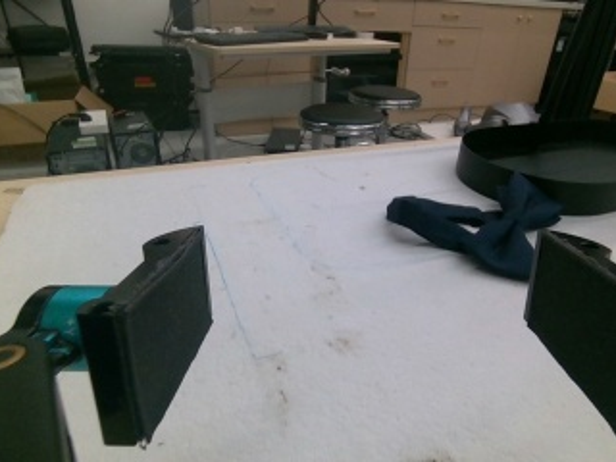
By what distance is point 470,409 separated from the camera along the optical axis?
173 millimetres

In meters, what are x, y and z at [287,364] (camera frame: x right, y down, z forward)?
(-0.009, 0.062, 0.194)

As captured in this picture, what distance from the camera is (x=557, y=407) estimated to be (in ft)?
0.568

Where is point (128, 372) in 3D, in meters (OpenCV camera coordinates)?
(-0.028, 0.022, 0.067)

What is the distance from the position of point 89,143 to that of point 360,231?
1.368 metres

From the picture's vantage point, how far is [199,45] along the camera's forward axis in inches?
54.04

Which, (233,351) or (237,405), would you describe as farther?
(233,351)

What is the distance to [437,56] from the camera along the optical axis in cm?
279.4

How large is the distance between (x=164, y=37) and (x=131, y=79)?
2.917ft

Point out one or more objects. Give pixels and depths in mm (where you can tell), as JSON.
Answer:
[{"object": "tray", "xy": [593, 168], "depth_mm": 439}, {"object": "bow tie", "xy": [482, 226]}]

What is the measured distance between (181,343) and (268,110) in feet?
6.697

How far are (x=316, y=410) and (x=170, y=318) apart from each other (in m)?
0.113

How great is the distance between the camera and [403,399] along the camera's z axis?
0.177 metres

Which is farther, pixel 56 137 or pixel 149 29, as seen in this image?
pixel 149 29

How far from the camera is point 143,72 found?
2.380 m

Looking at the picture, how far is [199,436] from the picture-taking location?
16.3 cm

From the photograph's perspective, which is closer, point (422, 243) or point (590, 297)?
point (590, 297)

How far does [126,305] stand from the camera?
67 millimetres
